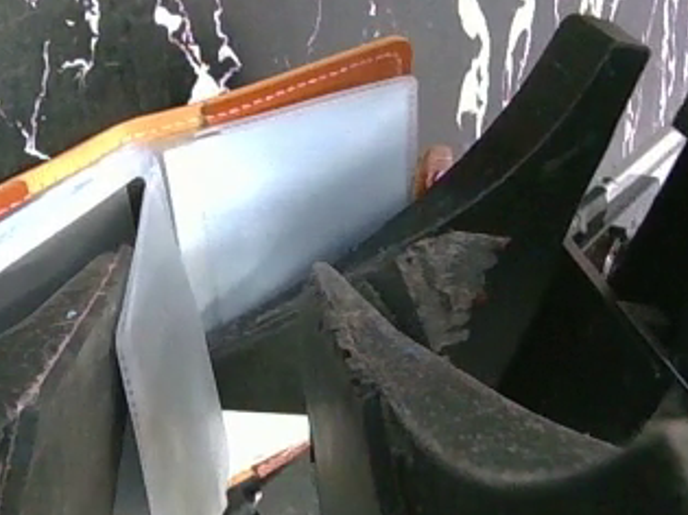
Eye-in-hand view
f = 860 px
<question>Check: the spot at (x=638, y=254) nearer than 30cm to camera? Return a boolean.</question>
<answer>True</answer>
